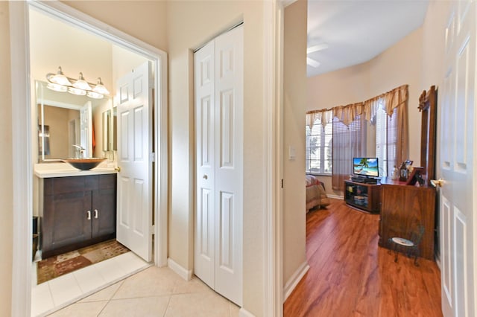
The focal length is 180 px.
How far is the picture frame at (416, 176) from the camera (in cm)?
224.2
